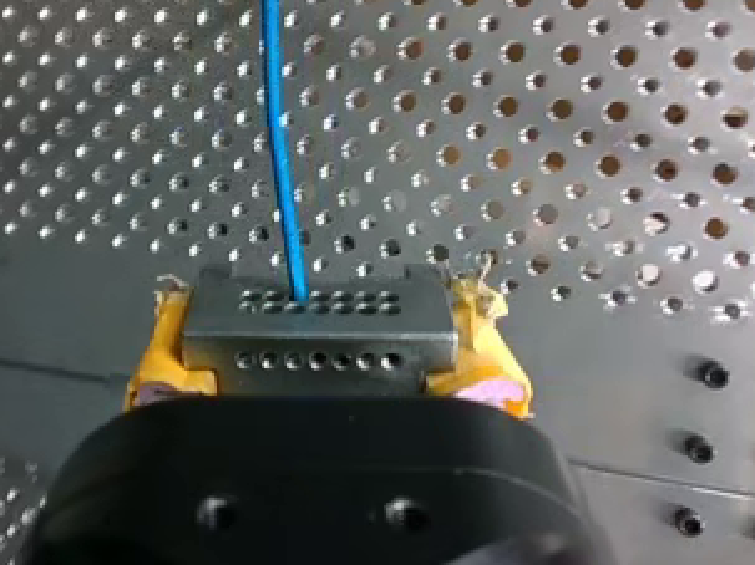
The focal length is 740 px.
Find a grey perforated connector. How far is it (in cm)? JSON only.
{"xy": [315, 342], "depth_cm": 11.6}
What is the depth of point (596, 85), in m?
0.28
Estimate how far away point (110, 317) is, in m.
0.36
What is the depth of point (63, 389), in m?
0.38
